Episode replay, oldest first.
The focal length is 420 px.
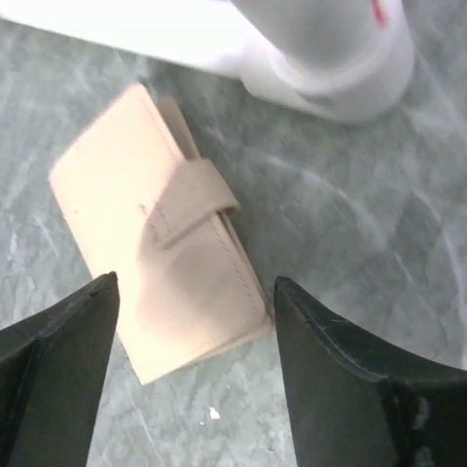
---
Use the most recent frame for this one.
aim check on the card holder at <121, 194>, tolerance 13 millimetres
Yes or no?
No

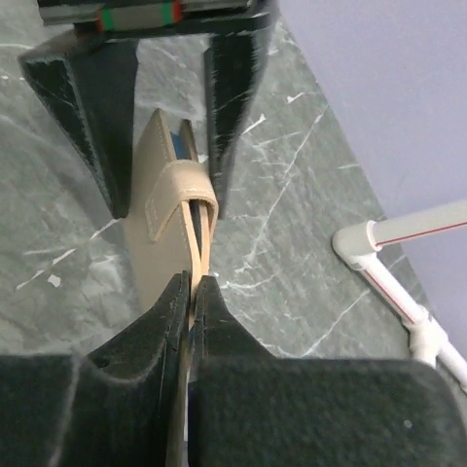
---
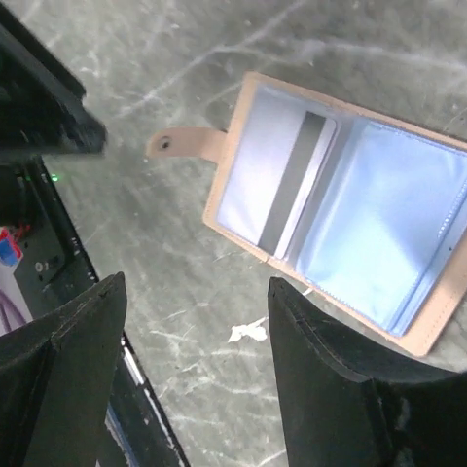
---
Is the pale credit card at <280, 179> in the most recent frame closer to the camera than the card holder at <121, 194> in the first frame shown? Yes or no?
No

